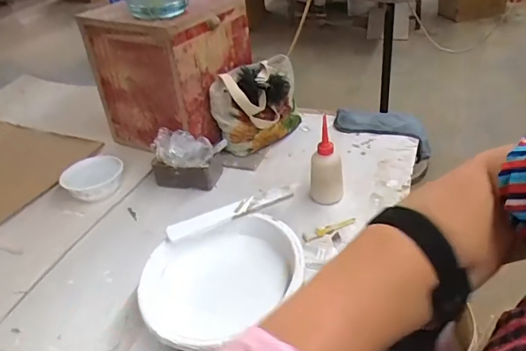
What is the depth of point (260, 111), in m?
0.94
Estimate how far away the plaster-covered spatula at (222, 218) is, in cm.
68.4
